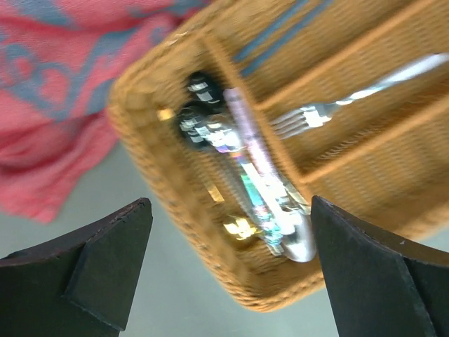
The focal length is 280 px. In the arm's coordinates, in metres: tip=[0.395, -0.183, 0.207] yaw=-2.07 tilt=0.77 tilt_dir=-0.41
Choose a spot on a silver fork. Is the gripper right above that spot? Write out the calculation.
Silver fork: at (316, 113)
Where the gripper would land: (244, 170)
Offset right in the picture ~ 0.079 m
Offset up in the picture ~ 0.064 m
Picture right, in the arm's axes = (cos(yaw), sin(yaw)) = (cos(-2.07), sin(-2.07)) = (-0.479, -0.878)
Picture up, in the arm's axes = (-sin(yaw), cos(yaw)) = (0.878, -0.479)
Move = offset right * picture right + offset up * picture up = 0.079 * (-0.479, -0.878) + 0.064 * (0.878, -0.479) = (0.018, -0.100) m
New position = tip + move = (0.395, -0.183) + (0.018, -0.100) = (0.413, -0.283) m
Length of the move = sqrt(0.018**2 + (-0.100)**2) = 0.102 m
Lined up (within 0.02 m)? 0.102 >= 0.02, so no
